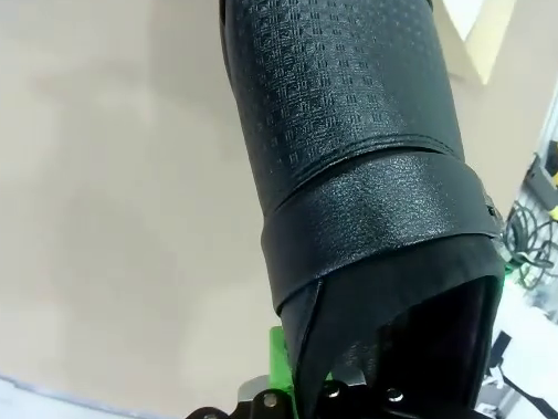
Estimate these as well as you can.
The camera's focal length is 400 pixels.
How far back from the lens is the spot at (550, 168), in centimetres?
64 centimetres
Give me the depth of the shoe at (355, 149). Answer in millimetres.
99 millimetres
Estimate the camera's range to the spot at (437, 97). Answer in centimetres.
11 centimetres
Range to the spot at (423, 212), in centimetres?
9 centimetres
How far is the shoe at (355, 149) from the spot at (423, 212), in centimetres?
2 centimetres
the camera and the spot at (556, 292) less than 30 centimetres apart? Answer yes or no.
no
